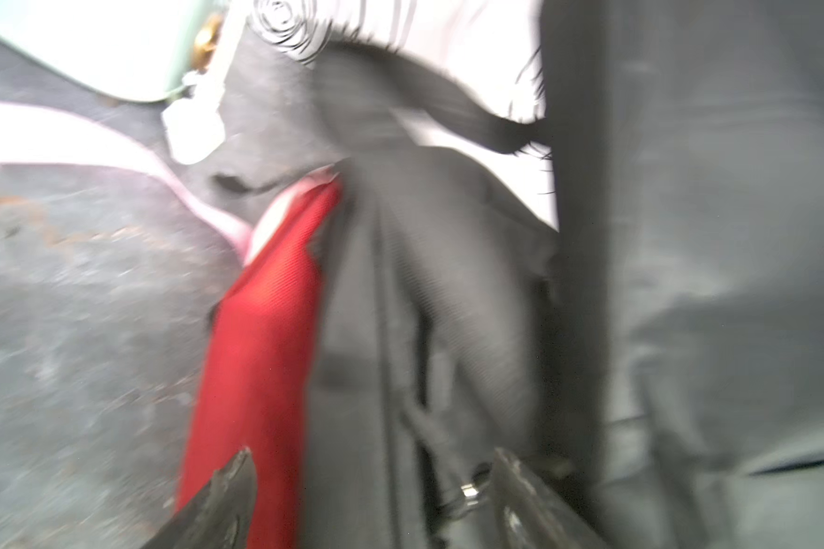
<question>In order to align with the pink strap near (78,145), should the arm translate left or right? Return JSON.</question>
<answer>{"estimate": "left"}</answer>
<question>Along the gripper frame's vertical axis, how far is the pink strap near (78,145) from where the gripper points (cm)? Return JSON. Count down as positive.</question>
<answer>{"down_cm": -7.3}</answer>
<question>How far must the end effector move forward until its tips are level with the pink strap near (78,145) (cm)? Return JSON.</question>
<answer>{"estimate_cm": 13.5}</answer>
